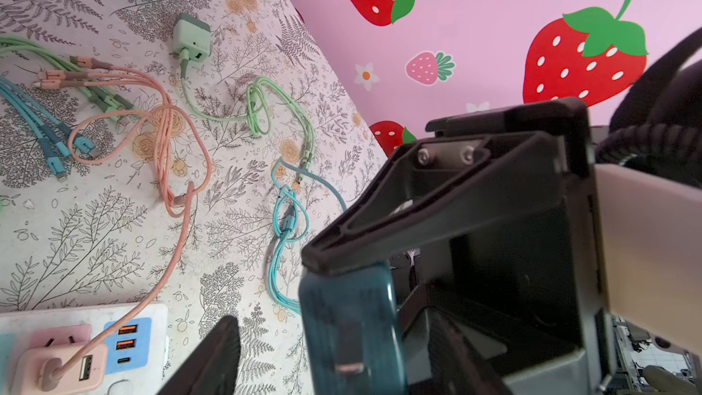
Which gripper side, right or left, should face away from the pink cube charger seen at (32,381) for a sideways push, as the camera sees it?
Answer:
right
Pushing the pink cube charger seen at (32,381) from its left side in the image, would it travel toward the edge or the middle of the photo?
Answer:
the middle
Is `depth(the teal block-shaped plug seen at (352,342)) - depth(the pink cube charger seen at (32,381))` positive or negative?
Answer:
negative
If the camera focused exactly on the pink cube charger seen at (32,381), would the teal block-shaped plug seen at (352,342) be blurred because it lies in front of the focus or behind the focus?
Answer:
in front of the focus
